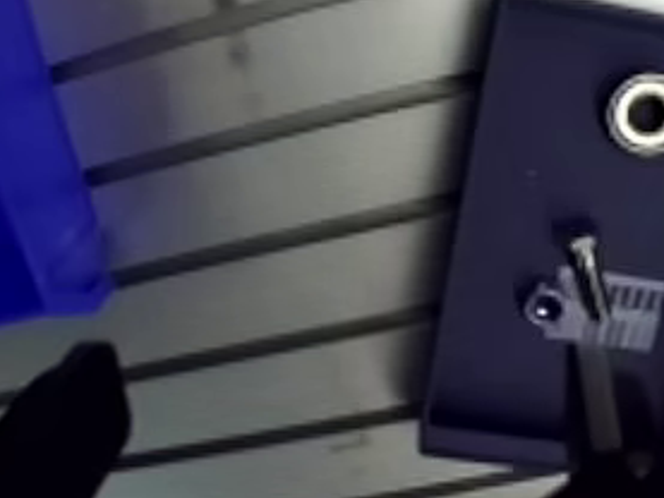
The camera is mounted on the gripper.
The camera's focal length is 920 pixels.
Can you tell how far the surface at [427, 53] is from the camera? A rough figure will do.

about 0.37 metres

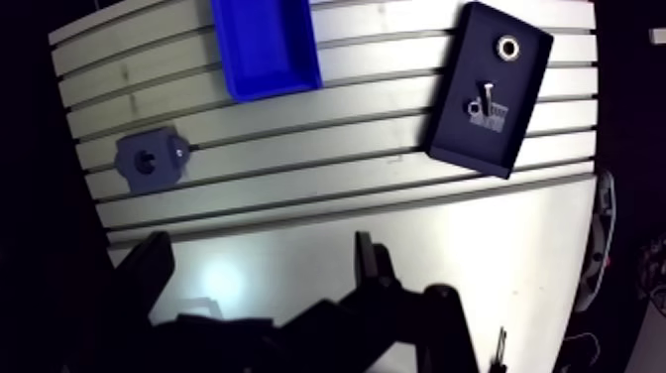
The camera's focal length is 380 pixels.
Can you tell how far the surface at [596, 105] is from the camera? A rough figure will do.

about 0.47 metres

